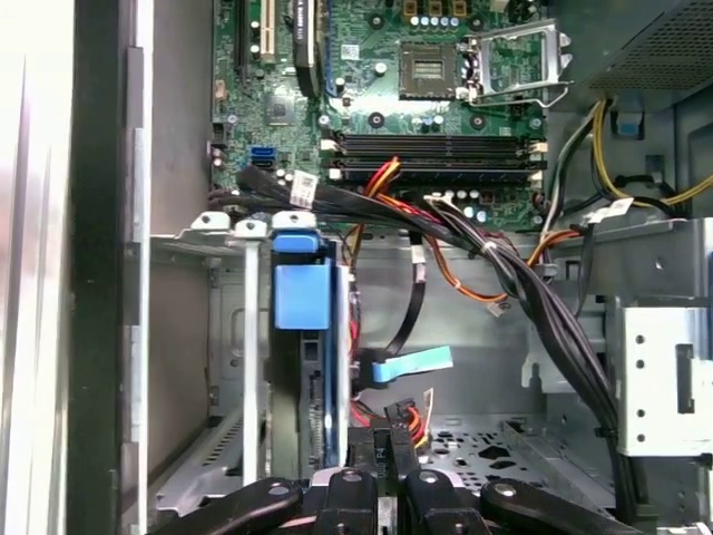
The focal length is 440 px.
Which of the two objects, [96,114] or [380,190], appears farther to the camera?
[380,190]

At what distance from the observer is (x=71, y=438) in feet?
0.524

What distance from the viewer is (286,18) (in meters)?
0.318

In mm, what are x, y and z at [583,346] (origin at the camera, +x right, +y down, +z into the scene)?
(118, 38, 226)

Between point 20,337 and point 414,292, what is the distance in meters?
0.299

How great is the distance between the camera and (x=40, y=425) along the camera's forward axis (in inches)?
13.03

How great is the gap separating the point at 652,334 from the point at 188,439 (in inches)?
9.93

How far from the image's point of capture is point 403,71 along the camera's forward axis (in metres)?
0.324

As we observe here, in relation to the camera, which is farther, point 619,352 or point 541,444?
point 541,444

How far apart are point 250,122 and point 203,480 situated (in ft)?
0.780

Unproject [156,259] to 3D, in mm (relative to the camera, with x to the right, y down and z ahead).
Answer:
(-104, -7, 231)

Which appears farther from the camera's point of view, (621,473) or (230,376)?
(230,376)

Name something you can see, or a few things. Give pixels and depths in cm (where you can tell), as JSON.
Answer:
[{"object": "disk wire", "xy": [400, 416]}, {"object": "flat blue plug", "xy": [414, 361], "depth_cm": 16.8}]

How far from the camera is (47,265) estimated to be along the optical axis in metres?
0.334

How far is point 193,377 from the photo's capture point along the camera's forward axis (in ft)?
0.941

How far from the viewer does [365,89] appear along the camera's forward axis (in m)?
0.324

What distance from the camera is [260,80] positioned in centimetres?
32.2

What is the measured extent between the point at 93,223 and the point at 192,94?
0.515ft
